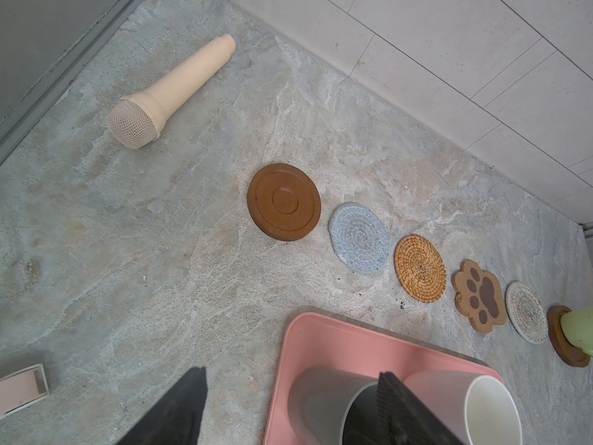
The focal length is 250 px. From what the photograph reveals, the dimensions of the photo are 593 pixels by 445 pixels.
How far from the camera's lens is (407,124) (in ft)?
1.752

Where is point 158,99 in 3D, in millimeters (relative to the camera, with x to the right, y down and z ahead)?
(-164, -135, 299)

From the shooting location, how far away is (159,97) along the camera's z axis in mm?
301

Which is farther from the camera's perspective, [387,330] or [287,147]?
[287,147]

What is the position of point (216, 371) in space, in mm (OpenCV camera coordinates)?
(-85, 149, 258)

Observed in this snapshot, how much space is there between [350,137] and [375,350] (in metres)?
0.330

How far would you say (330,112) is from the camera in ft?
1.504

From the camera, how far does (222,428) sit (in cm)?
24.3

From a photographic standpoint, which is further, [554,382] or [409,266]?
[554,382]

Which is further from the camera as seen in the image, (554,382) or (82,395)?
(554,382)

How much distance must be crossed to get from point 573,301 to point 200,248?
77.0 cm

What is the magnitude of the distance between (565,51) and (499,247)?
0.323 metres

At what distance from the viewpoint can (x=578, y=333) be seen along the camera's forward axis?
459mm

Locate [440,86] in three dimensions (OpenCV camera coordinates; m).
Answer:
(0.291, -0.255, 0.516)

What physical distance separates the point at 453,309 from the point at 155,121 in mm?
502

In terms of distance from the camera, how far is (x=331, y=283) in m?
0.343

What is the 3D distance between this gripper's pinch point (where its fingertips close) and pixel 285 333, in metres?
0.211

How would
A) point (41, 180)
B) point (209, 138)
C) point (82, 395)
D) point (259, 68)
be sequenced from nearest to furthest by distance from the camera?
1. point (82, 395)
2. point (41, 180)
3. point (209, 138)
4. point (259, 68)

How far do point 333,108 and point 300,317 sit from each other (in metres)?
0.350

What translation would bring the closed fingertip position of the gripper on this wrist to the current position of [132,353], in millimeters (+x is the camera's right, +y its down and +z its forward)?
(-160, 66, 145)

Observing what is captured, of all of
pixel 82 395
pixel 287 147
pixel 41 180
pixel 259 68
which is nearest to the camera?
pixel 82 395

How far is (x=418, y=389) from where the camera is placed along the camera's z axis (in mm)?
298

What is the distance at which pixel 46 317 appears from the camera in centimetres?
22.4

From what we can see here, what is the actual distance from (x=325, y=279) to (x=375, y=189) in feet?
0.609

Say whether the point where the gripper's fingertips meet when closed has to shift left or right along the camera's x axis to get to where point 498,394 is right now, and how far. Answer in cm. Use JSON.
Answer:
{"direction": "right", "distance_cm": 21.9}

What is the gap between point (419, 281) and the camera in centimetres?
39.8

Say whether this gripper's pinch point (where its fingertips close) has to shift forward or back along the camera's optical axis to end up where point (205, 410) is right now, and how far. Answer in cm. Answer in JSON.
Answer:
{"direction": "forward", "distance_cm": 15.0}
